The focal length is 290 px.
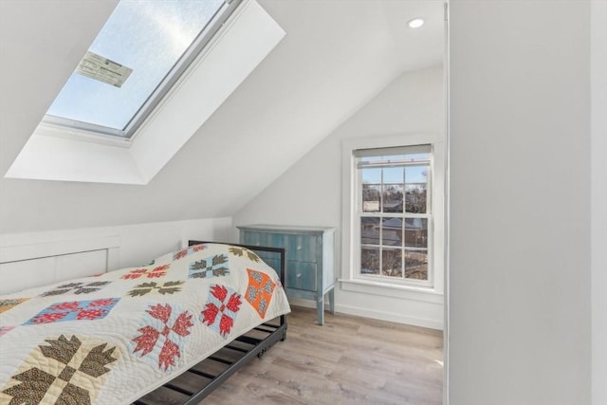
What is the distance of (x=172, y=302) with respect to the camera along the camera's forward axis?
154cm

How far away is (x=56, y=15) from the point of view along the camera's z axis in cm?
109

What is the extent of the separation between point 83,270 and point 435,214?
9.45ft

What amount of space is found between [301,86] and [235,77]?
1.81 ft

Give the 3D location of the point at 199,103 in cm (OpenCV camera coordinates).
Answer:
(-67, -63, 185)

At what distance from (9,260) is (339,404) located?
82.5 inches

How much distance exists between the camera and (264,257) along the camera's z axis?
9.46 feet

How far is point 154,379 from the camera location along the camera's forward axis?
4.20 feet

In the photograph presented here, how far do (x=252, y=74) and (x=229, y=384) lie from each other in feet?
6.40

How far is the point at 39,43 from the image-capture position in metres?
1.12

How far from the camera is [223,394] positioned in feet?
5.71

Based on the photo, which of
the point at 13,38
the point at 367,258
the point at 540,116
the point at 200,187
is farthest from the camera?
the point at 367,258

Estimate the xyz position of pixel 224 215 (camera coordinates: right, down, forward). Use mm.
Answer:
(-958, 161, 3486)

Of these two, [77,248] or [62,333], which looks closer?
[62,333]

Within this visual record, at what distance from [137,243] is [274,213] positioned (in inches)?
56.7

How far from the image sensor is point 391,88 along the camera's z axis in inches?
111

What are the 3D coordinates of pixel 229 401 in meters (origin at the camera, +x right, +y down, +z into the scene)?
(-0.43, 1.16, 1.68)

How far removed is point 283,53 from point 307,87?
1.50 ft

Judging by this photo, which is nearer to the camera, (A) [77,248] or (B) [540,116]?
(B) [540,116]

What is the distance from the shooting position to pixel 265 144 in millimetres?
2574

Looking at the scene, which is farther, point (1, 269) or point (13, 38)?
point (1, 269)

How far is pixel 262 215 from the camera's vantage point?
136 inches

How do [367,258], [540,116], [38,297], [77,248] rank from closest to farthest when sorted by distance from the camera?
[540,116], [38,297], [77,248], [367,258]
